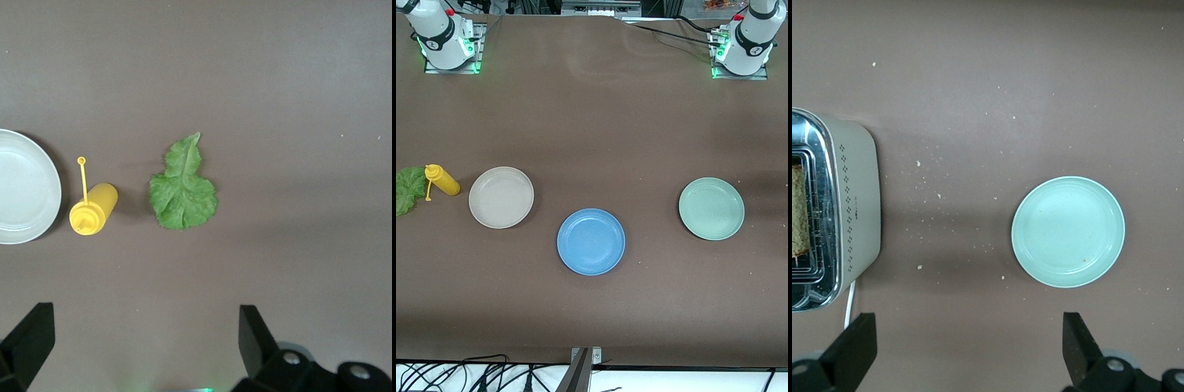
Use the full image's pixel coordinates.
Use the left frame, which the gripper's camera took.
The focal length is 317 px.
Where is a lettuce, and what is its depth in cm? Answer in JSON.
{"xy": [184, 190], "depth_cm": 53.5}
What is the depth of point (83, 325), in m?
0.62
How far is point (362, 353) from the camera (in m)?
0.63
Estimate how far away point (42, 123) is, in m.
0.53
